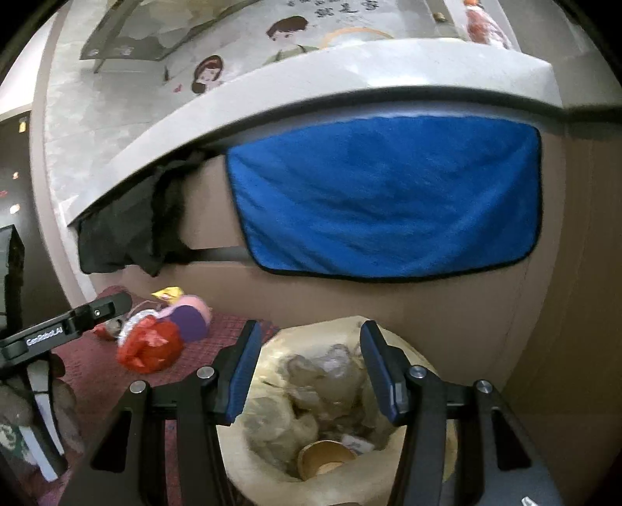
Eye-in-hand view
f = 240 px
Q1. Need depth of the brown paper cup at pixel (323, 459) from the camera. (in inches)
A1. 8.7 inches.

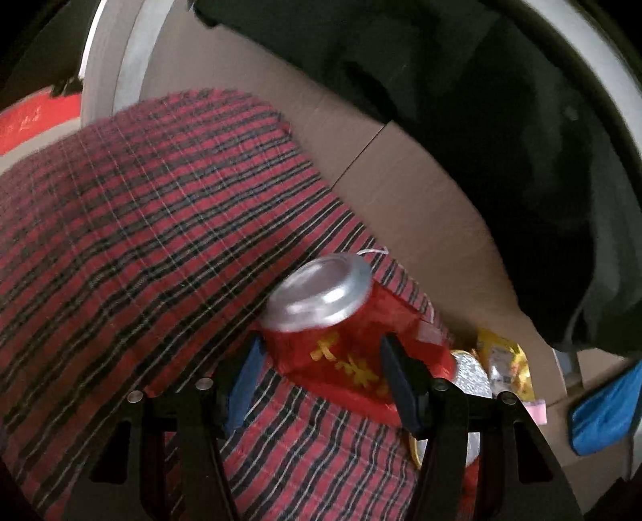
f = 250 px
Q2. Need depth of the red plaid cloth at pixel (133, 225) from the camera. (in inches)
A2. 4.2 inches.

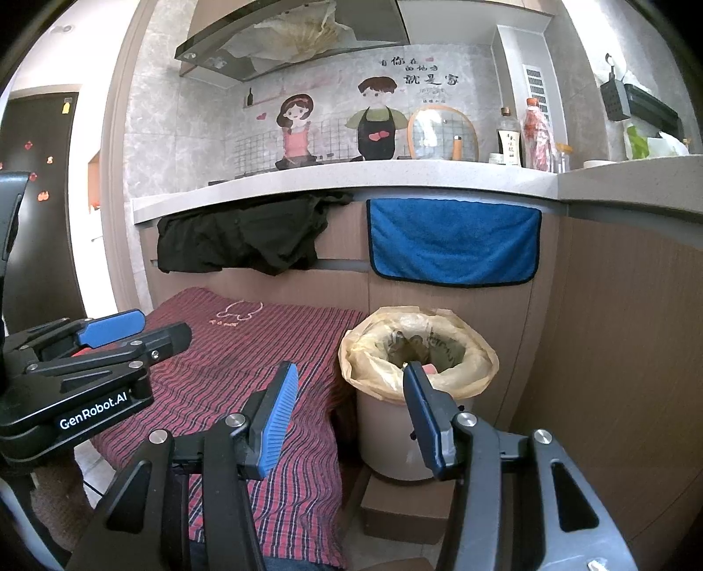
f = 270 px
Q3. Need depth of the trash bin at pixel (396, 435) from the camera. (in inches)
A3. 16.0 inches.

